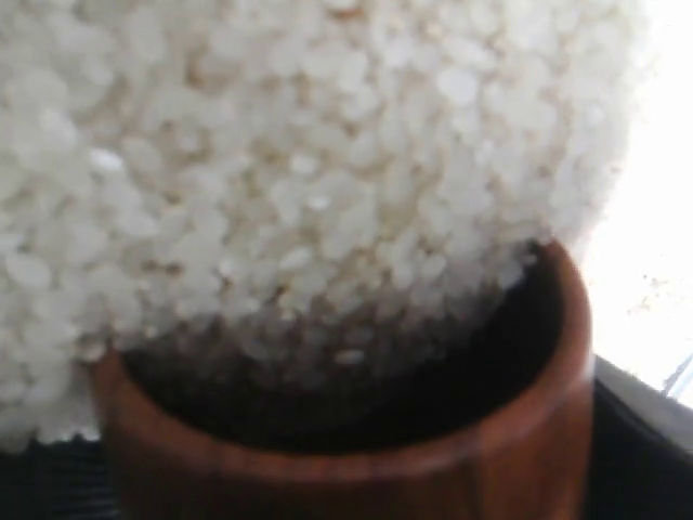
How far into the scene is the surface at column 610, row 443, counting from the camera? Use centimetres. 8.1 cm, roughly.
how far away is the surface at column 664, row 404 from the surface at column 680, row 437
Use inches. My estimate is 0.4 in.
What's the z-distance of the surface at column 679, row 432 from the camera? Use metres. I'd estimate 0.072 m.
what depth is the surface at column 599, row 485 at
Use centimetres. Roughly 8.4 cm from the viewpoint.
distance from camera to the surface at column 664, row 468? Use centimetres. Depth: 7.0 cm.
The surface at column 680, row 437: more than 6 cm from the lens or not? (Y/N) Y
